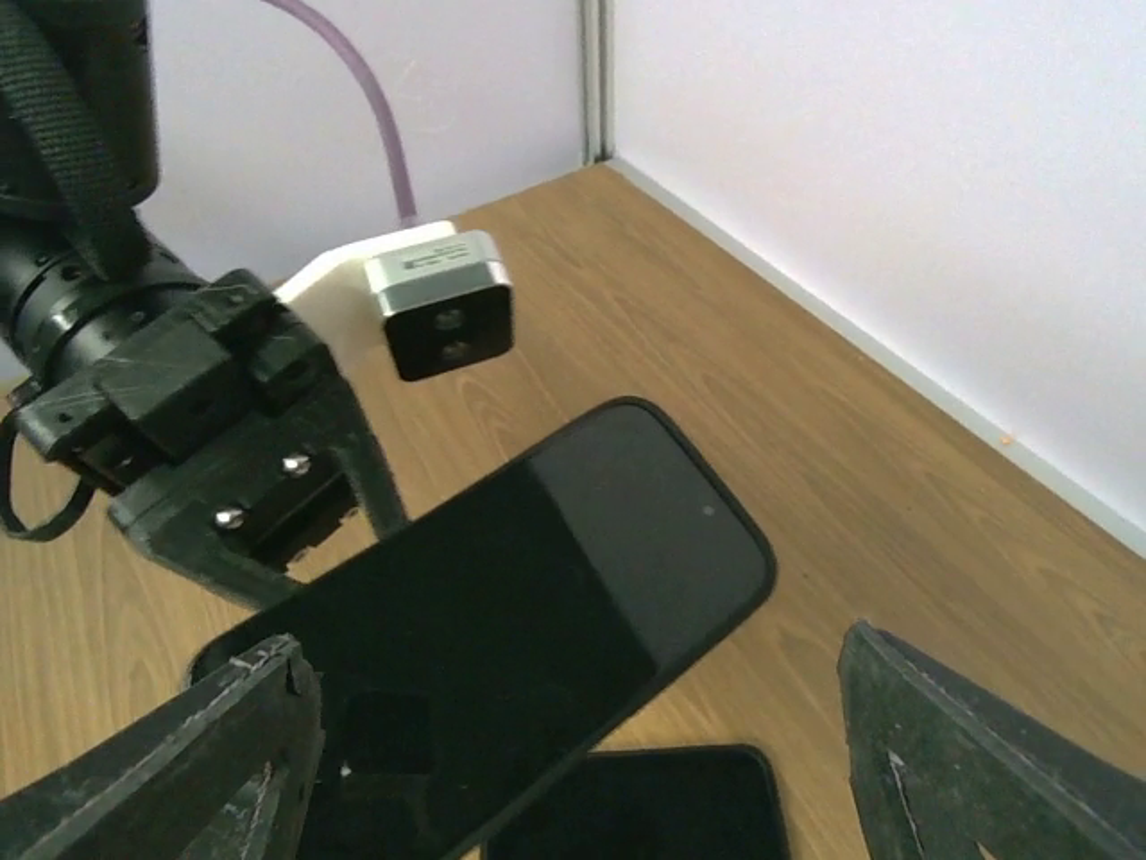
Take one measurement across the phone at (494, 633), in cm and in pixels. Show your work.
Real span ≈ 7.1 cm
Endpoints: (424, 518), (573, 763)
Span in pixels = √((573 − 424)² + (763 − 518)²) = 287 px
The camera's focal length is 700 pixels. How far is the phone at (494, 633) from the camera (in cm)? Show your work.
Depth = focal length × real span ÷ span in pixels = 700 × 7.1 ÷ 287 = 17.3 cm
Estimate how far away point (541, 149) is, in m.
0.812
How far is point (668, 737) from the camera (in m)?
0.385
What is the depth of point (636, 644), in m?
0.180
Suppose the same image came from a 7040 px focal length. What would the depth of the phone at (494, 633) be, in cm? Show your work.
Depth = focal length × real span ÷ span in pixels = 7040 × 7.1 ÷ 287 = 174.2 cm
